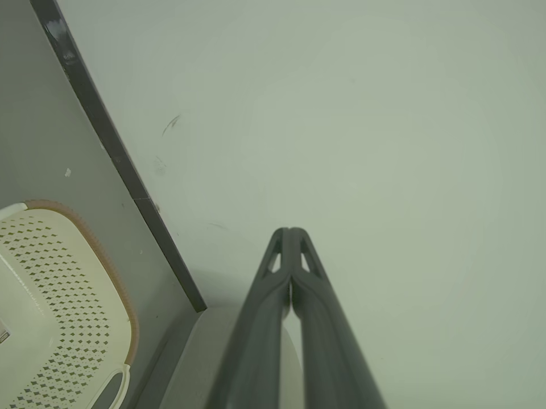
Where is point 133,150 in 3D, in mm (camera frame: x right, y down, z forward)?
(-299, -116, 620)

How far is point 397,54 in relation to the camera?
0.425 meters

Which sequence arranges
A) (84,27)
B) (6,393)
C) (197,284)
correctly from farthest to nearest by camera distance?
(197,284) > (84,27) > (6,393)

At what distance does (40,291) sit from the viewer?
0.437 m

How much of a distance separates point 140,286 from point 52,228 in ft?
1.167

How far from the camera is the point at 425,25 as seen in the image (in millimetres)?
396

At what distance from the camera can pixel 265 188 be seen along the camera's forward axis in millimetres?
611

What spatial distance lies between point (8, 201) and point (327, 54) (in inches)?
21.42

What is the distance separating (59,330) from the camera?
46.3cm

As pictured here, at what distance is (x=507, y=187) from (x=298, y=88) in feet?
1.473

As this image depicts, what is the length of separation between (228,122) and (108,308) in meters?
0.370

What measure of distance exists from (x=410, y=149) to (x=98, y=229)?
0.637 metres

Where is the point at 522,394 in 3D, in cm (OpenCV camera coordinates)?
(85.9, 66.3, 87.6)

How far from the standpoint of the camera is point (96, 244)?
15.65 inches

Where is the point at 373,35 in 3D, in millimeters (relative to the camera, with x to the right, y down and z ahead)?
(158, -266, 418)

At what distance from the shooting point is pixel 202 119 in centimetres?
54.9

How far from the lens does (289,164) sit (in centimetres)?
56.9

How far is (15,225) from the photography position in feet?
1.241

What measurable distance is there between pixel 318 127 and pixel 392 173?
17.4cm

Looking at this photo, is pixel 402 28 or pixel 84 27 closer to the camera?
pixel 402 28

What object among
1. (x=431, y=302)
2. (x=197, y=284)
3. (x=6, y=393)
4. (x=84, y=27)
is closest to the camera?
(x=6, y=393)

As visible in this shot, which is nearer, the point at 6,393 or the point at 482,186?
the point at 6,393
